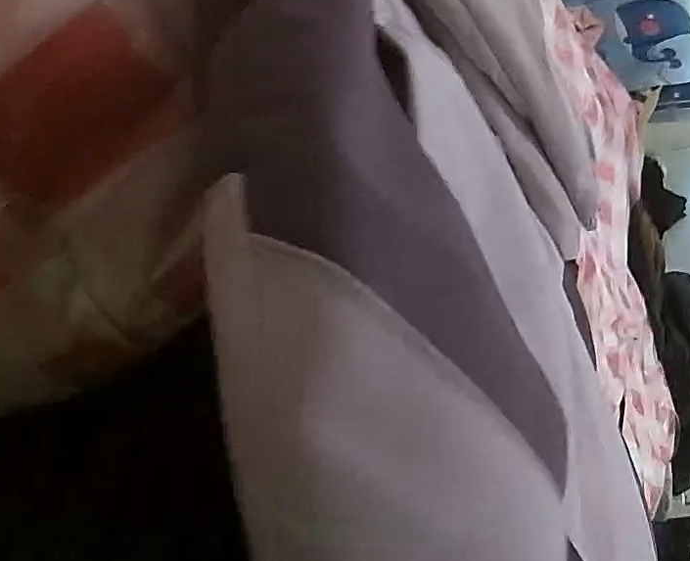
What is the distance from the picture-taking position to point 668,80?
1659 millimetres

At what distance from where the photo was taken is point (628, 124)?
154.6cm

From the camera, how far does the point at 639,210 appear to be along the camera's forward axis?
1490mm

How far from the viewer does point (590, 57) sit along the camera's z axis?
1.528 meters

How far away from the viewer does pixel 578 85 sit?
4.058 ft

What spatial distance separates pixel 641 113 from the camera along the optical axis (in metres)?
1.675

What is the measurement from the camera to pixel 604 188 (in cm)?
131.9
